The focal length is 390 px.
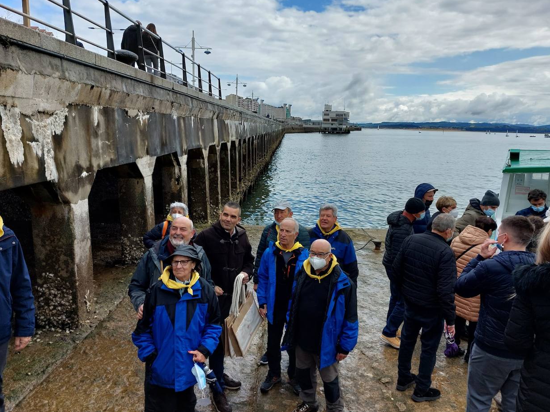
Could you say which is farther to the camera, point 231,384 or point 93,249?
point 93,249

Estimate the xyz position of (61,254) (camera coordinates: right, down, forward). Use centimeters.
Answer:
(-268, 61, 500)

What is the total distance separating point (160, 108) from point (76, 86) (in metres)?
3.36

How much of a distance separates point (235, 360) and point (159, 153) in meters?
5.10

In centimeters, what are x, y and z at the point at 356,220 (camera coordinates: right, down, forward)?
(388, 69, 1861)

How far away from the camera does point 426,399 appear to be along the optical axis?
396cm

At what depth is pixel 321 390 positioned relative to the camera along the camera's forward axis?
411 cm

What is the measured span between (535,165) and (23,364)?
9.52m

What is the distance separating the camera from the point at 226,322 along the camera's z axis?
3.67m

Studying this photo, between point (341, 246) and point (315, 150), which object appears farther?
point (315, 150)

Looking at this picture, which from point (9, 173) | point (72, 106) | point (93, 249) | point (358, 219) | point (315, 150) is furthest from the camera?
point (315, 150)

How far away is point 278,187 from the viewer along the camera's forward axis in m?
27.8

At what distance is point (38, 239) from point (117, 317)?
1.50 meters

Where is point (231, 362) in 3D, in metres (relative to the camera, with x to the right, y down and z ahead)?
(-0.51, 1.83, 4.61)

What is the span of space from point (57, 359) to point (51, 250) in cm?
133

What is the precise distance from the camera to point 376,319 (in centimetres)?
589

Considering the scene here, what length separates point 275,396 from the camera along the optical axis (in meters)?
3.99

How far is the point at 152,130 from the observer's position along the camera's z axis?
7.90 meters

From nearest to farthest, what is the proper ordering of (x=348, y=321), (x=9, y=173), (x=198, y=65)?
(x=348, y=321) < (x=9, y=173) < (x=198, y=65)

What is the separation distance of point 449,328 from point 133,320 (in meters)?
4.10

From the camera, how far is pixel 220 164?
16.2 meters

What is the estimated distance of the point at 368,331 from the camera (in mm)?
5506

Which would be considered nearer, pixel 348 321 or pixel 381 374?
pixel 348 321
